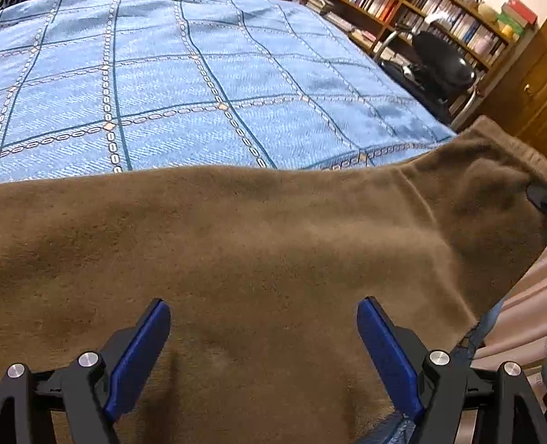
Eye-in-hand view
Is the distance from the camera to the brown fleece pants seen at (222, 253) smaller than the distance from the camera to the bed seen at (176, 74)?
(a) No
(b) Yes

b

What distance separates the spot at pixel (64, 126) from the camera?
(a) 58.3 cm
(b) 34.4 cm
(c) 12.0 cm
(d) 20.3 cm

d

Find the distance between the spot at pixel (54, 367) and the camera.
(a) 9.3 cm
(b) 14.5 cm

a

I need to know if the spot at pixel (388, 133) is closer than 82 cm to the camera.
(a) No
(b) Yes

b

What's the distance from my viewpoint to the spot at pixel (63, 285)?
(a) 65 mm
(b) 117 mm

b

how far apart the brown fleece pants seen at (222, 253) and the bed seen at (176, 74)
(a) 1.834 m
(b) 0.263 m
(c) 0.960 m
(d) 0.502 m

b

